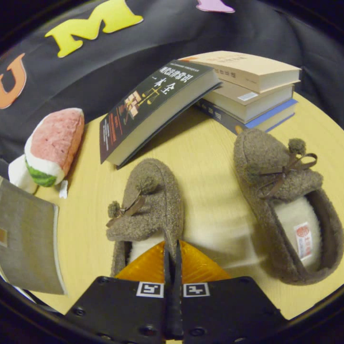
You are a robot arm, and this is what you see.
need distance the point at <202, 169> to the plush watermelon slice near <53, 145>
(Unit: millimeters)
344 mm.

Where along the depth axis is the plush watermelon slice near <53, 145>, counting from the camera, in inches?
11.2 in.

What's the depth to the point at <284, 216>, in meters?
0.143 m.

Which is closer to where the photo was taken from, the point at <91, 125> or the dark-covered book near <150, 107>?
The dark-covered book near <150, 107>.

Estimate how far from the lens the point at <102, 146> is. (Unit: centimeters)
29.0 cm.

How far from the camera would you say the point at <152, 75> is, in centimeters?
29.9 cm.

